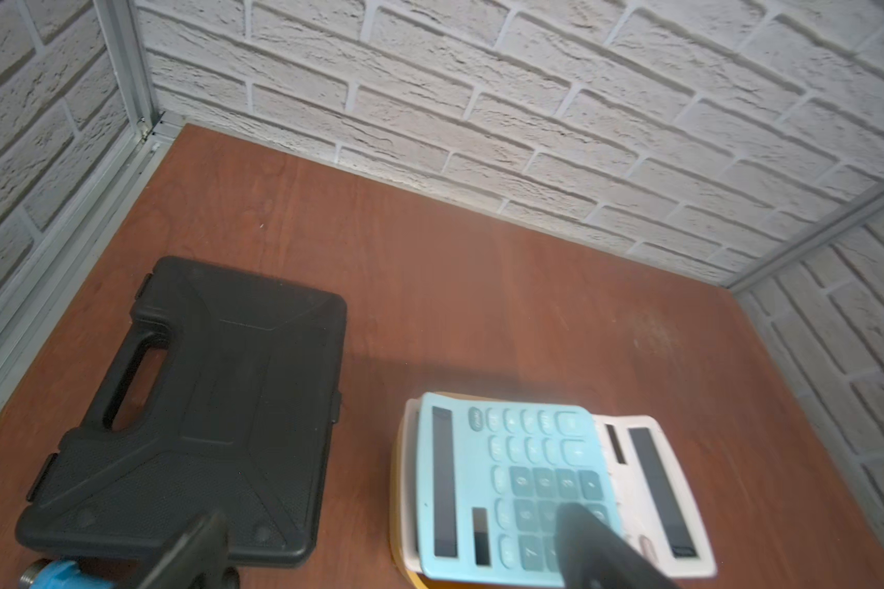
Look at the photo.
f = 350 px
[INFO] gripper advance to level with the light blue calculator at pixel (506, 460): 138 mm
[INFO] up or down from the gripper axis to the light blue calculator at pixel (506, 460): Down
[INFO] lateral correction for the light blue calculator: Right 90 mm
